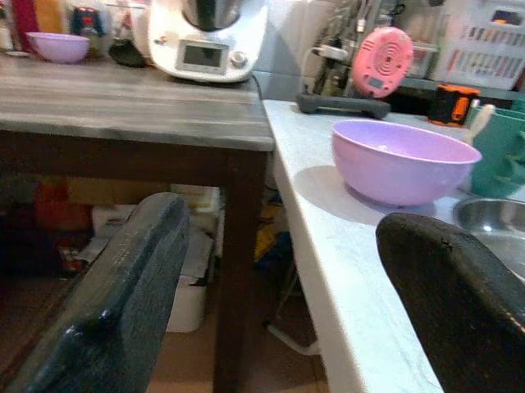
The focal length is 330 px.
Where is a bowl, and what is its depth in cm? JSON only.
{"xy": [402, 160], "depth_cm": 27.3}
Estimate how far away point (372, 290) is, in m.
0.22
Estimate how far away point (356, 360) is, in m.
0.17
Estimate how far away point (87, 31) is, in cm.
93.1
